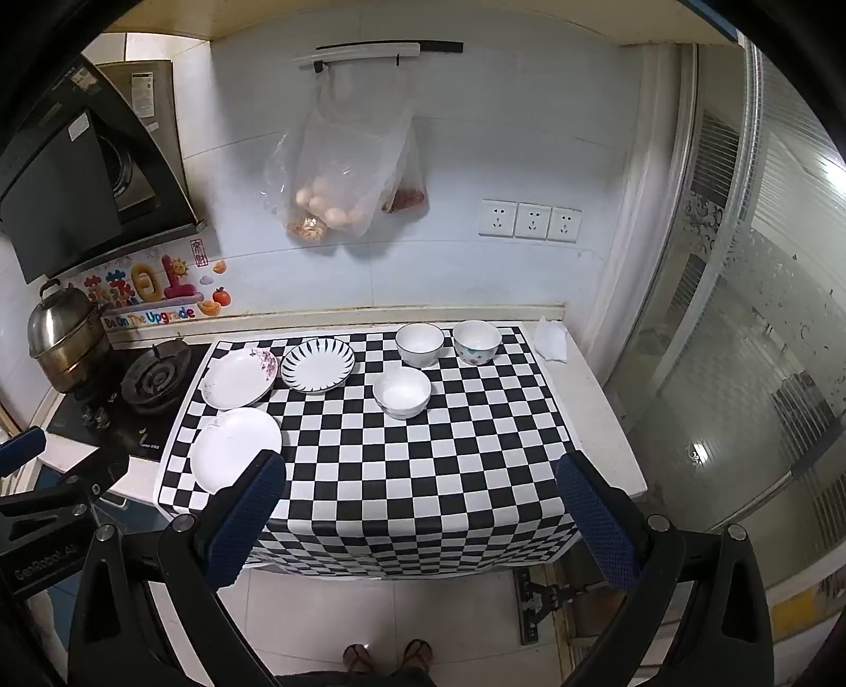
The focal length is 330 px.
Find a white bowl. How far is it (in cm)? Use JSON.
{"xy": [402, 392], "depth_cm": 63.7}
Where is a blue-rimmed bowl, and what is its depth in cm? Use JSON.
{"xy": [419, 345], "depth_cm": 73.3}
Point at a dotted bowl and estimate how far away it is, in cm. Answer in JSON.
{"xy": [476, 342], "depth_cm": 73.7}
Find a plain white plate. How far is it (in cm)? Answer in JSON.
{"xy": [236, 448], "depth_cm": 54.8}
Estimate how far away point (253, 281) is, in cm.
74.6
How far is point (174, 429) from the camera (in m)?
0.556
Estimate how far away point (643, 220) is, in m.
0.532
